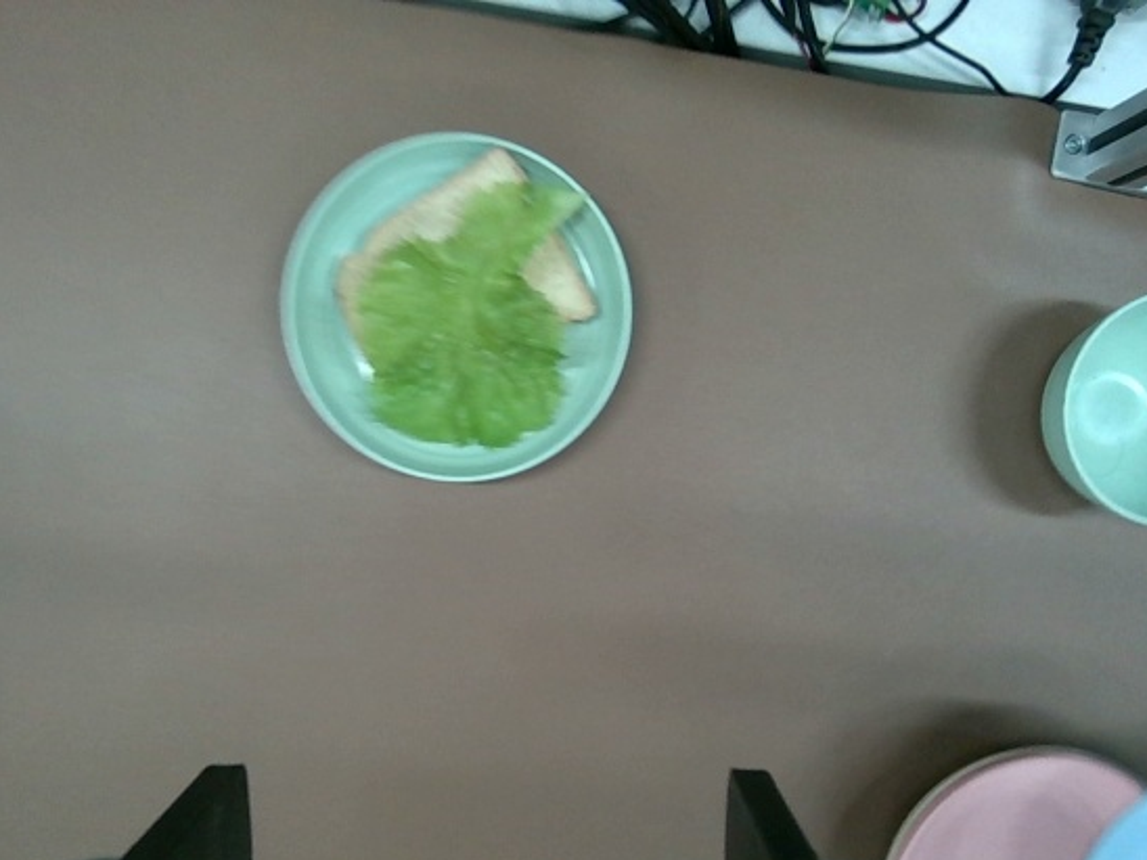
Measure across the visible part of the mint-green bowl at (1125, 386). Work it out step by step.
Actual size ~ 12.2 cm
Opposite edges: (1121, 308), (1121, 515)
Apparent size = 515 - 308 = 207 px
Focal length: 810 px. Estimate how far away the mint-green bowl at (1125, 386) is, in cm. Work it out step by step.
Depth = focal length * actual size / apparent size = 810 * 12.2 / 207 = 47.7 cm
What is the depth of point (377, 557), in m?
0.50
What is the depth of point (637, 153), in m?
0.49
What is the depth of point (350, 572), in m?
0.50
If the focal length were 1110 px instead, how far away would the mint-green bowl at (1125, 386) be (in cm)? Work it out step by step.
Depth = focal length * actual size / apparent size = 1110 * 12.2 / 207 = 65.4 cm
